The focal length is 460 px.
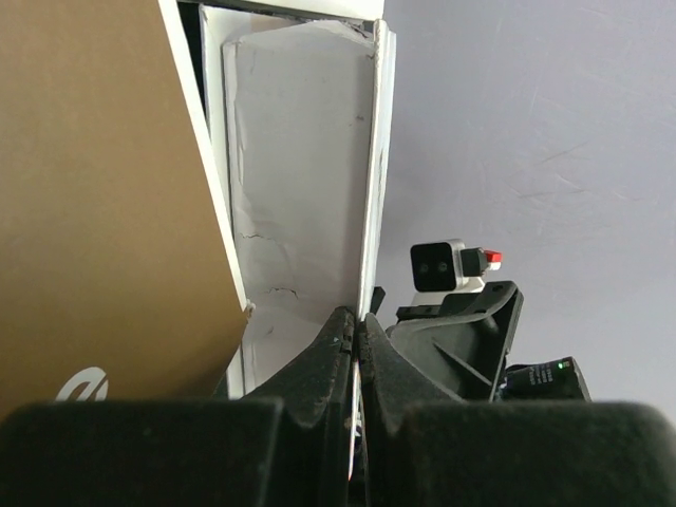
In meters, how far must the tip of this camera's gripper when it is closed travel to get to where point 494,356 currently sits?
0.162

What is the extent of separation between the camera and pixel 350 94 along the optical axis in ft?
0.383

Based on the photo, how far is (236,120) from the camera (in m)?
0.122

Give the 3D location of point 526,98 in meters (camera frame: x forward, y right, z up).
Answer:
(0.435, 0.184, 0.151)

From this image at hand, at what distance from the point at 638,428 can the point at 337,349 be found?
0.075 meters

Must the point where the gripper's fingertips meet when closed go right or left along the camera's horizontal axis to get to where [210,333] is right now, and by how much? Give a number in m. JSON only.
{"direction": "left", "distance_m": 0.037}

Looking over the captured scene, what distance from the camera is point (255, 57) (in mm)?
115

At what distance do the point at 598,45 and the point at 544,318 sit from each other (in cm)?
33.8

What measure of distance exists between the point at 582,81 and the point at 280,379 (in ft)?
1.449

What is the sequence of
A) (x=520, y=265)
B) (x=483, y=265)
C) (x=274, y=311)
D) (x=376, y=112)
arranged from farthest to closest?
(x=520, y=265) > (x=483, y=265) > (x=274, y=311) > (x=376, y=112)

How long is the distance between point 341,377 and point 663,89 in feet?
1.490

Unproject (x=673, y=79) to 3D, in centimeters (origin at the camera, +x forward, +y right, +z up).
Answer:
(38.5, 29.7, 15.4)

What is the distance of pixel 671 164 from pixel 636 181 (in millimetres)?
33

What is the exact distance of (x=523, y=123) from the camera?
0.450m

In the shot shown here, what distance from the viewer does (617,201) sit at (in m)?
0.464

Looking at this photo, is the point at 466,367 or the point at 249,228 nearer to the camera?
the point at 249,228

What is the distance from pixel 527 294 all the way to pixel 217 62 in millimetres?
543

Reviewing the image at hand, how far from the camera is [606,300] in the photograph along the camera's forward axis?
53.9 cm

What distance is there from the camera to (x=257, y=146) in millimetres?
124

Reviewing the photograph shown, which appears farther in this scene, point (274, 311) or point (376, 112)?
point (274, 311)

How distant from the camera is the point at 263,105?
4.71 inches

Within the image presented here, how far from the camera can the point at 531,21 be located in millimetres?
396

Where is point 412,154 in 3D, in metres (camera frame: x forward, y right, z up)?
(0.511, 0.084, 0.111)

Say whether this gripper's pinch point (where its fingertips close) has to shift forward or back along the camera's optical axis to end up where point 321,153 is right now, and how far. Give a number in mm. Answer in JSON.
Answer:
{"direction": "back", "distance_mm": 25}

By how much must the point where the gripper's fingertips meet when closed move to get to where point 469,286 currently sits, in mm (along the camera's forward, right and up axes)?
(222, 103, -8)

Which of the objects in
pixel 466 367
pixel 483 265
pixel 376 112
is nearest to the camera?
pixel 376 112

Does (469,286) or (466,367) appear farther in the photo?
(469,286)
